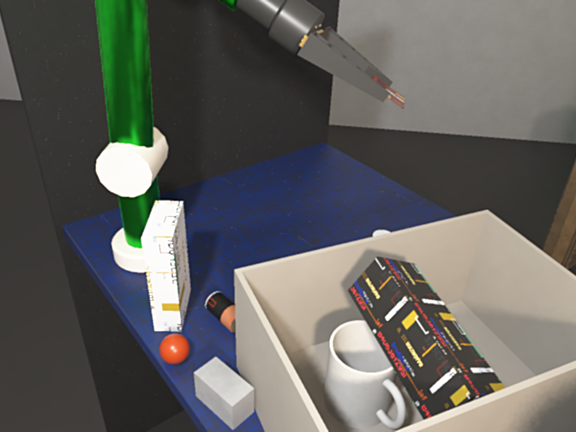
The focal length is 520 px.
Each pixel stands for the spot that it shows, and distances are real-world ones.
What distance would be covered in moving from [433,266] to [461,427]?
0.307 m

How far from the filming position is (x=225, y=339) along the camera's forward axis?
2.471 ft

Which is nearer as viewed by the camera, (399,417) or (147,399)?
(399,417)

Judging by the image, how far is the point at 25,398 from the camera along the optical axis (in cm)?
147.5

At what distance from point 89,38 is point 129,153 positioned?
238mm

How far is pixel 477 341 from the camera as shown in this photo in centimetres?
76.4

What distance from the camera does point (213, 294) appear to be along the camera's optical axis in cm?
78.2

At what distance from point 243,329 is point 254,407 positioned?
0.101 m

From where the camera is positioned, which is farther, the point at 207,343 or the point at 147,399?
the point at 147,399

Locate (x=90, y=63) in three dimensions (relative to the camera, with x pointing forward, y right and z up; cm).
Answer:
(86.5, -32.7, 25.3)

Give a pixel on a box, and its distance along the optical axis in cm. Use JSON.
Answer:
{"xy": [167, 265], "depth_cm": 69.3}

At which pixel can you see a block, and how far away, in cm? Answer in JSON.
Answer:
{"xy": [225, 393], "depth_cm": 62.3}

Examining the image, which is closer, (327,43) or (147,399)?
(327,43)

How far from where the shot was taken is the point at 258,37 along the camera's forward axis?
104.5 cm

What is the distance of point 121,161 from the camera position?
0.760 m

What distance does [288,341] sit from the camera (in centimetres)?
71.8

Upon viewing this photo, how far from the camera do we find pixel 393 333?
1.921 feet

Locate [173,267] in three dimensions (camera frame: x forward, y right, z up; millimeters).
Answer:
(695, -152, -68)

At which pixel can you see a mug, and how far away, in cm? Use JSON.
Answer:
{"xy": [358, 389], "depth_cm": 59.9}

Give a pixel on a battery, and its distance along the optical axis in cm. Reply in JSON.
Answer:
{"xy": [222, 309], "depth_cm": 76.0}

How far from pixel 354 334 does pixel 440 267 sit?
0.189 m
